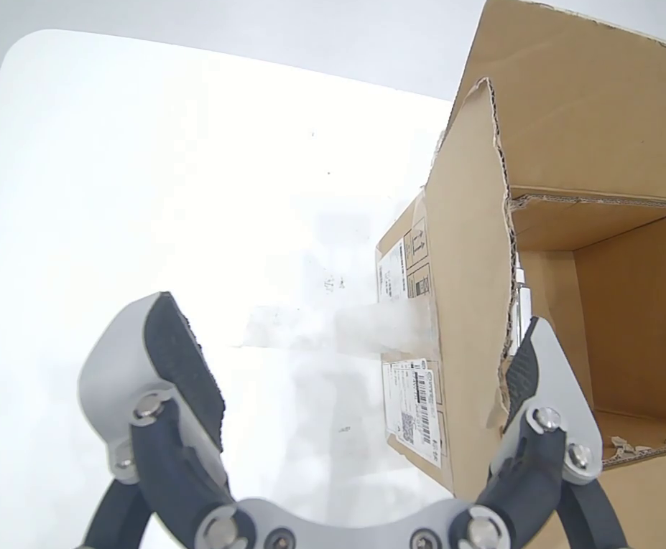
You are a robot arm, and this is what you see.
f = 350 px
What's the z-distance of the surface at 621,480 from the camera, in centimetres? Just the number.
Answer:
23.3
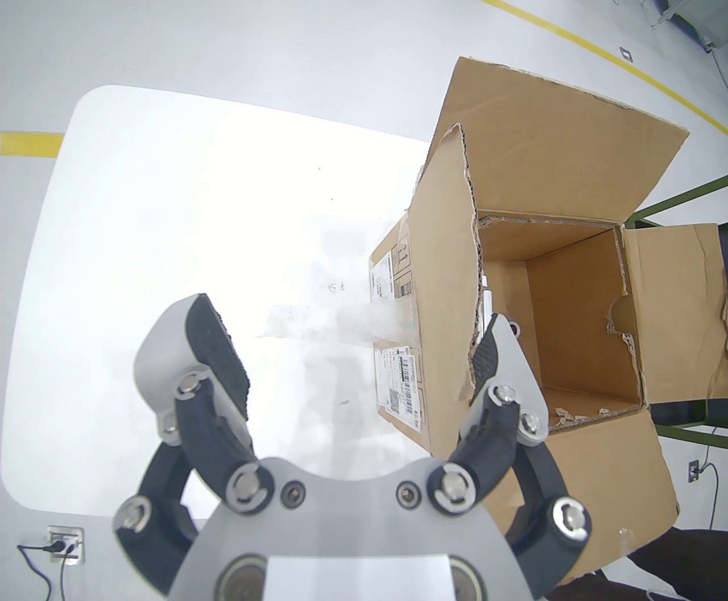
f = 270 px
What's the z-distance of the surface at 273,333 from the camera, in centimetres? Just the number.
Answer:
37.5
